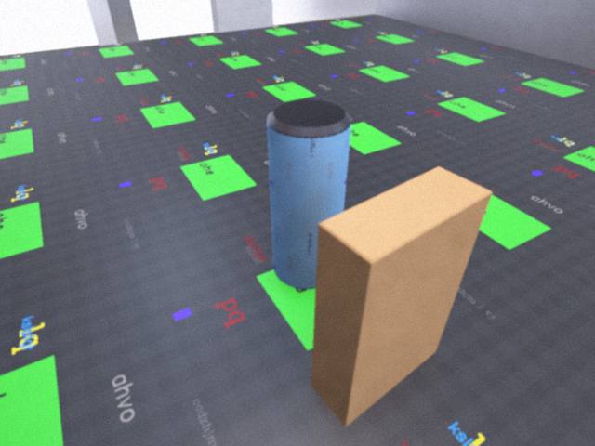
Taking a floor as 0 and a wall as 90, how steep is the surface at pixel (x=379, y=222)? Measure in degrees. 0
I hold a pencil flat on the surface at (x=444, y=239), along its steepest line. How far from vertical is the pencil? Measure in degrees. 0
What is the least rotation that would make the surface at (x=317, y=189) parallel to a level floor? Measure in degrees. 90
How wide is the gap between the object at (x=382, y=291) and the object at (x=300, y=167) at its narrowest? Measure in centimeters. 6
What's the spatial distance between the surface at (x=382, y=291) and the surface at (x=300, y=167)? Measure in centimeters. 10
